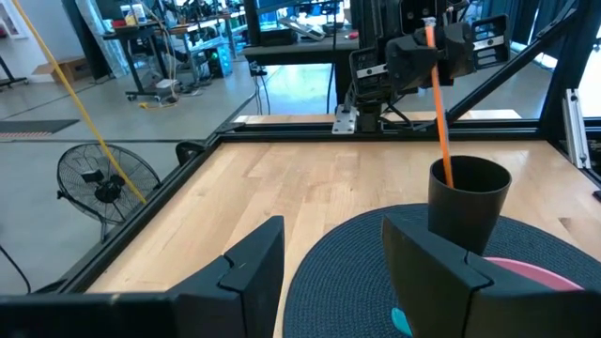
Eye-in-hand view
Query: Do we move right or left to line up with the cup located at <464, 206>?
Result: right
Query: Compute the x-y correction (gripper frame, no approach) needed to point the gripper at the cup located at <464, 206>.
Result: 0.15 m to the right, 0.08 m down.
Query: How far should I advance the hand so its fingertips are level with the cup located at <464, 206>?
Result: About 0.17 m.
